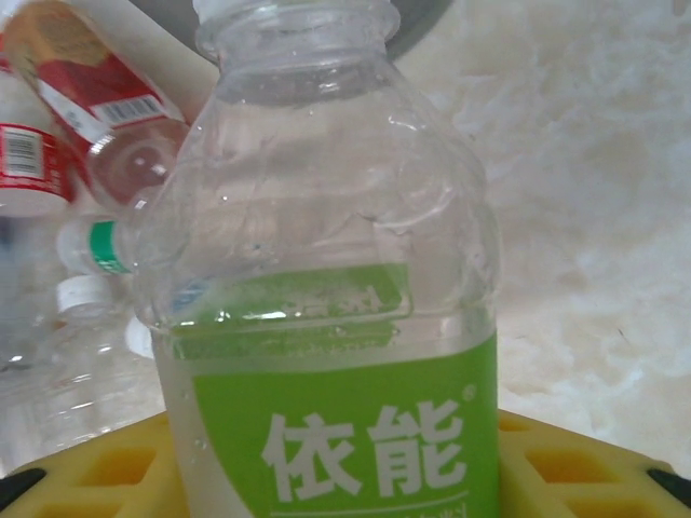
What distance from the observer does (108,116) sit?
0.756 feet

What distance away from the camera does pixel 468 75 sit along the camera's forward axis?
0.251 m

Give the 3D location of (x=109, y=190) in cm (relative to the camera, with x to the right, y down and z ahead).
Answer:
(-14.1, -4.4, 25.1)

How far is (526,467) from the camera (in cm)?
6.4

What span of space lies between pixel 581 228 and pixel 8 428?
16.54 inches

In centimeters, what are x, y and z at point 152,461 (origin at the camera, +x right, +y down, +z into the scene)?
(-3.1, 3.1, 6.7)

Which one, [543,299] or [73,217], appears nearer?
[543,299]

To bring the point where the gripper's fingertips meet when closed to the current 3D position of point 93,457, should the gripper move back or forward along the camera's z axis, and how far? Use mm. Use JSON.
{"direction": "back", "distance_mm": 26}

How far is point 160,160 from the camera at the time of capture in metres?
0.260

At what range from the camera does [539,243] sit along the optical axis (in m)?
0.232

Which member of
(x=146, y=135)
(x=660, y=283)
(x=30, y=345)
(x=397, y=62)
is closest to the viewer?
(x=660, y=283)

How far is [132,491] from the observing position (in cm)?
5.9

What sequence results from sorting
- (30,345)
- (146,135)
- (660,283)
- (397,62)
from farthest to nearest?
(30,345) > (397,62) > (146,135) > (660,283)

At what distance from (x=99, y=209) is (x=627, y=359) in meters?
0.355

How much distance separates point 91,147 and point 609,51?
287 mm

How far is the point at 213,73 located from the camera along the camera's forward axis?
0.987ft

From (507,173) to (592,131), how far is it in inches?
1.92

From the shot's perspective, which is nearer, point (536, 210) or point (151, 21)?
point (536, 210)

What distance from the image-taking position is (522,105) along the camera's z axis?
0.792 feet

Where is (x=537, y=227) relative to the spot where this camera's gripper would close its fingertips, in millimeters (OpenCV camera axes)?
(105, -55, 140)

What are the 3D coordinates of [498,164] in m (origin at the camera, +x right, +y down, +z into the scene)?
(0.087, -0.057, 0.242)

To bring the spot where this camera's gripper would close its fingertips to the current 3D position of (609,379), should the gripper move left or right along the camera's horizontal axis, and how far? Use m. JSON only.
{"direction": "right", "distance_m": 0.135}

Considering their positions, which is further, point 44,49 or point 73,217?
point 73,217

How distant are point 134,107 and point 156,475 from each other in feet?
0.761

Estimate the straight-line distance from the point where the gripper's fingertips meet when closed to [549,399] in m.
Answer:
0.172

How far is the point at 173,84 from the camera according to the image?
1.012ft

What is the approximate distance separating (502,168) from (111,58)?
0.246m
